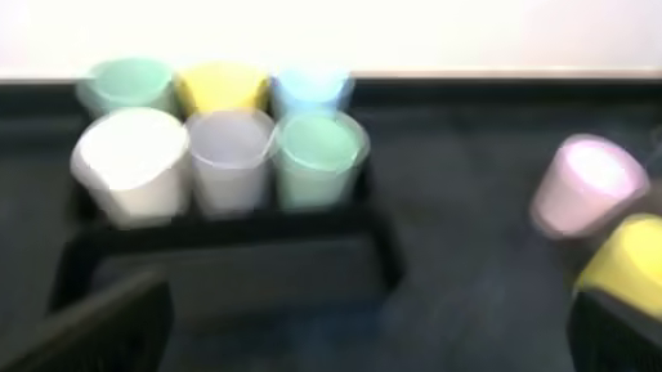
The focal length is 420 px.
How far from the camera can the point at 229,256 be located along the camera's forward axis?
0.381 metres

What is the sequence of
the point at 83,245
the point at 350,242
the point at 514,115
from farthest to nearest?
the point at 514,115
the point at 350,242
the point at 83,245

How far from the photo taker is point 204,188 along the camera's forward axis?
1.202 feet

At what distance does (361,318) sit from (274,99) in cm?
22.7

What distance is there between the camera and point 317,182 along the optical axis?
36.0 centimetres

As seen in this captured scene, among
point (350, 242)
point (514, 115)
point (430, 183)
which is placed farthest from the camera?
point (514, 115)

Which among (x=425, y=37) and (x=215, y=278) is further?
(x=425, y=37)

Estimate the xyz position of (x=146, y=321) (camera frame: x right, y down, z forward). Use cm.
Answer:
(-3.9, 2.8, 9.0)

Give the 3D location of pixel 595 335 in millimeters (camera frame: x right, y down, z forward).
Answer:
(55, 31, 84)

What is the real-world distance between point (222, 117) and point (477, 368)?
0.306 meters

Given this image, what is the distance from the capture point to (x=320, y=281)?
1.241ft

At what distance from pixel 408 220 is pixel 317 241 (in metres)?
0.102

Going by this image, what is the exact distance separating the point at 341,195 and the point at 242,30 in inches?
8.90

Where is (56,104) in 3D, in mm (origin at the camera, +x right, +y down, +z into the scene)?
(-288, -86, 446)

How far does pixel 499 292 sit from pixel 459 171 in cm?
15.2

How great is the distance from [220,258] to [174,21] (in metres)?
0.254

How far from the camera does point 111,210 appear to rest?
35.2 centimetres

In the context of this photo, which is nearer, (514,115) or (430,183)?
(430,183)

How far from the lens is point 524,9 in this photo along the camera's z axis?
1.754 feet

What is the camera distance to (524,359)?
1.177 feet

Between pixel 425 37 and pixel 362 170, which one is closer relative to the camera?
pixel 362 170

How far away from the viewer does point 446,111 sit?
561 mm

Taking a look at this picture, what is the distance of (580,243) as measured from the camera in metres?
0.449
